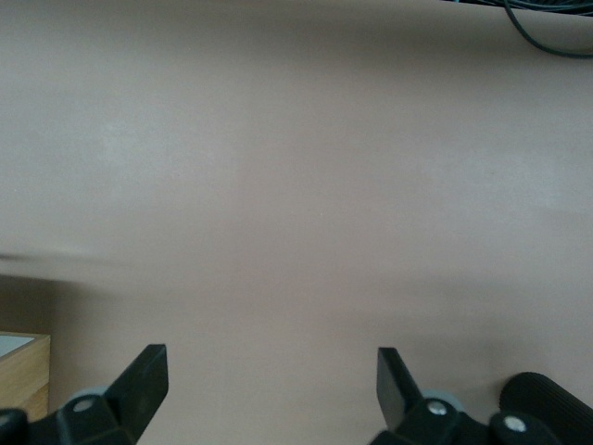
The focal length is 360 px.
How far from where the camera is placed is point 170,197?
53.1 cm

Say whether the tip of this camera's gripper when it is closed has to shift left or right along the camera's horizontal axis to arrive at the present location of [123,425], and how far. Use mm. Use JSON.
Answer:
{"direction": "left", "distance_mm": 45}

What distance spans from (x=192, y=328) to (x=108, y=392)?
17.92 inches

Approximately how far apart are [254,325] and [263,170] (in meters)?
0.236

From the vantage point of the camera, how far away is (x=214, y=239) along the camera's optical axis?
537mm

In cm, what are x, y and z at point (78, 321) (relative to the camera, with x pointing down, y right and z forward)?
(14.8, -33.7, 54.2)

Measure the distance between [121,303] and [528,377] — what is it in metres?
0.630

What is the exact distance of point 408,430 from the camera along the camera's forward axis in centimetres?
9.4

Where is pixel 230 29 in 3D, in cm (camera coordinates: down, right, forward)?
(-28.2, -9.9, 51.5)

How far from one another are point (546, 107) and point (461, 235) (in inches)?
8.96

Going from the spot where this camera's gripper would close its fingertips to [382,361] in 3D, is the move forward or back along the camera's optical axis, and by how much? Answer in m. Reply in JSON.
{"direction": "back", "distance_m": 0.026}

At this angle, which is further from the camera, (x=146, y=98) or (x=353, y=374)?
(x=353, y=374)

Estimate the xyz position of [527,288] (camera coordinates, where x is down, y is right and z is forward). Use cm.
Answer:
(10.0, 35.4, 55.0)

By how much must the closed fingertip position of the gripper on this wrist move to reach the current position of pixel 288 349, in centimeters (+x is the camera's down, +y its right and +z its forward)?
(13.2, -0.5, 38.6)

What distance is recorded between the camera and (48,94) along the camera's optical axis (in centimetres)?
51.8

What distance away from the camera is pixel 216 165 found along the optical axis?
529mm

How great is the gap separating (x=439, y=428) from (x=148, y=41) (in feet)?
1.922

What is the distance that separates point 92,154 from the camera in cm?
52.5

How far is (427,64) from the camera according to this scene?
523 millimetres

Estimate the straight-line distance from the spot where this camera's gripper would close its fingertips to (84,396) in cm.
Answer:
7.8

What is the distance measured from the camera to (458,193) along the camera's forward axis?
538 millimetres

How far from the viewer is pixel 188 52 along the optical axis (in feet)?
1.695

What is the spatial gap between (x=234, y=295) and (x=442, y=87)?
0.437 meters
